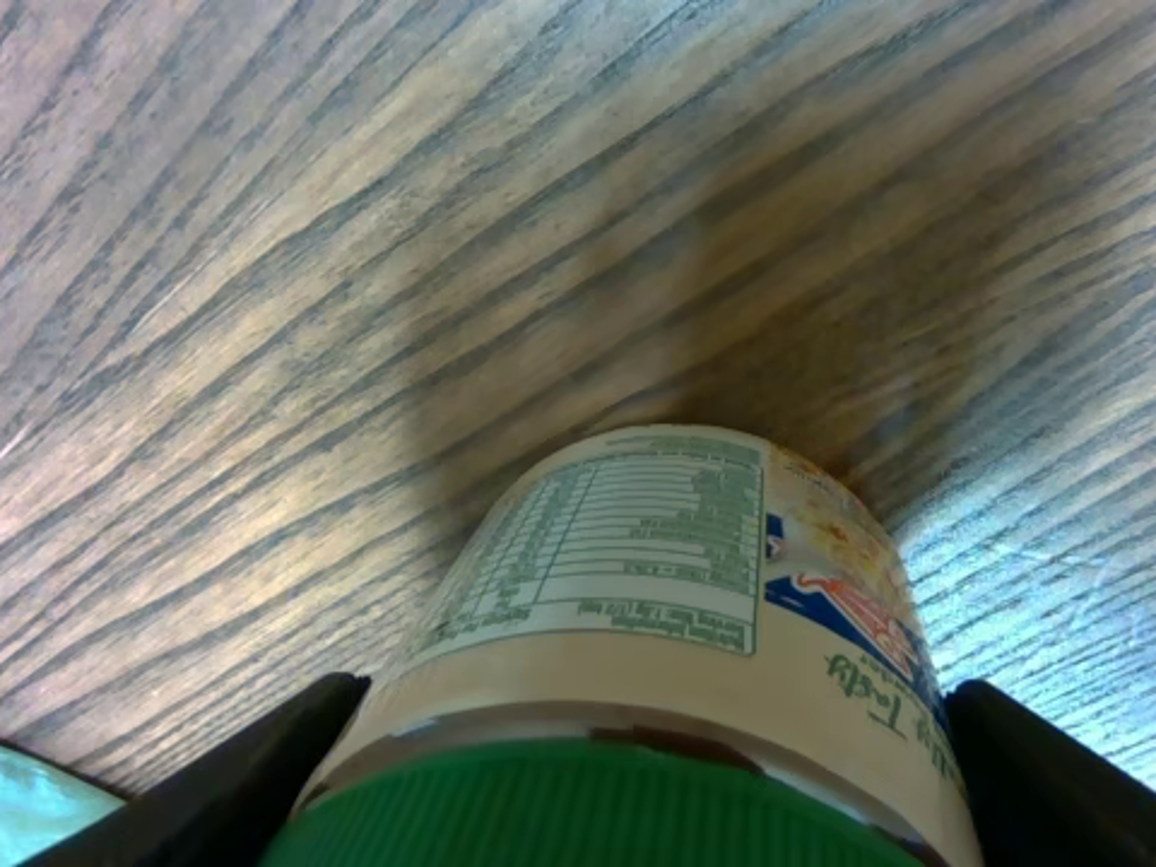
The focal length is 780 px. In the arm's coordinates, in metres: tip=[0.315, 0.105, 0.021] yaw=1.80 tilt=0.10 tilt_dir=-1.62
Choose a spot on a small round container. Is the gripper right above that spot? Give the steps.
Small round container: at (653, 702)
Spot straight below the gripper: (683, 583)
Error right in the image ≈ 0.003 m
Error up in the image ≈ 0.025 m (measured in the arm's xy plane; from this camera angle, the point appears below the landing spot)
Image right, in the arm's axes = (cos(yaw), sin(yaw)) = (cos(1.80), sin(1.80)) = (-0.227, 0.974)
Image up, in the arm's axes = (-sin(yaw), cos(yaw)) = (-0.974, -0.227)
Move = error right × image right + error up × image up = 0.003 × (-0.227, 0.974) + 0.025 × (-0.974, -0.227) = (-0.025, -0.003) m
Target = tip + move = (0.315, 0.105) + (-0.025, -0.003) = (0.290, 0.102) m
Distance to move = √((-0.025)² + (-0.003)²) = 0.025 m
Lined up (within 0.02 m)? 0.025 ≥ 0.02, so no
